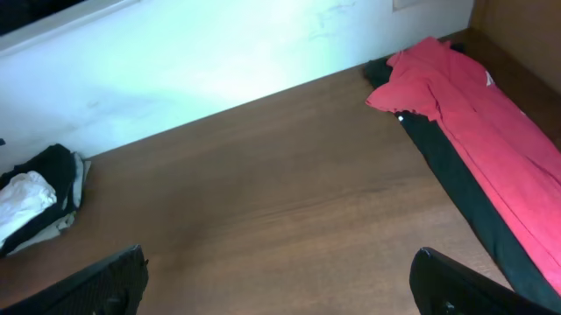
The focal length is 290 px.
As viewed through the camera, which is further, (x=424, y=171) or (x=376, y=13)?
(x=376, y=13)

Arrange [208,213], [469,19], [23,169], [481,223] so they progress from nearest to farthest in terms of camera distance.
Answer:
[481,223], [208,213], [469,19], [23,169]

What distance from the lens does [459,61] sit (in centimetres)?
68.3

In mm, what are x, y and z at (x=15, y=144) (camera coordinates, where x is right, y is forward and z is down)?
(-822, 882, -36)

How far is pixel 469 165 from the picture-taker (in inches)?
22.03

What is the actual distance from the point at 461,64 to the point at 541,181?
32.1cm

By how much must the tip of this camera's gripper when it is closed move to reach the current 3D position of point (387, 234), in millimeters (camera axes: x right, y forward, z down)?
(208, 442, 114)

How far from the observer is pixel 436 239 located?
1.665 ft

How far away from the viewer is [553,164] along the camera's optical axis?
514mm

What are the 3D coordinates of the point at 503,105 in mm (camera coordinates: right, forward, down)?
(488, 609, -111)

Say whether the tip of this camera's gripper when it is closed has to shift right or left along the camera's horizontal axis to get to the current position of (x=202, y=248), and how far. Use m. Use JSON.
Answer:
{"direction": "left", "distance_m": 0.169}

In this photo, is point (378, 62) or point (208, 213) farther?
point (378, 62)

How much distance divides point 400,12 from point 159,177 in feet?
2.610

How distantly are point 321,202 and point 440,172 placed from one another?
24.9 centimetres

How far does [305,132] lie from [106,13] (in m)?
0.542

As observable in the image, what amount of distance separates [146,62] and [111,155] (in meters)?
0.373

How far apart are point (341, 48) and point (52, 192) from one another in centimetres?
90.7

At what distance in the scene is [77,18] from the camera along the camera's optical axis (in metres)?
0.638

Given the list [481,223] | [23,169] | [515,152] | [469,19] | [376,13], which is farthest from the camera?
[23,169]

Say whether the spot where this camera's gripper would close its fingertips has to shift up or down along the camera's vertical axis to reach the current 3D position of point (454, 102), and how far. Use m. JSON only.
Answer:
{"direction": "up", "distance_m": 0.157}

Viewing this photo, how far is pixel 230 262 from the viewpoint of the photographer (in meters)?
0.595

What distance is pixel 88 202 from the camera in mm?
831

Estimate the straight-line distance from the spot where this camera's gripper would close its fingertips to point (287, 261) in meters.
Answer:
0.499

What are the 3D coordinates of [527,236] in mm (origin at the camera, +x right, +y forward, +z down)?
(408, 461, 132)

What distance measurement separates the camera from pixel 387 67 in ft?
2.497

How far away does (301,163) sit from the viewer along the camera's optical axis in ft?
2.278

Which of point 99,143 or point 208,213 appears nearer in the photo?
point 208,213
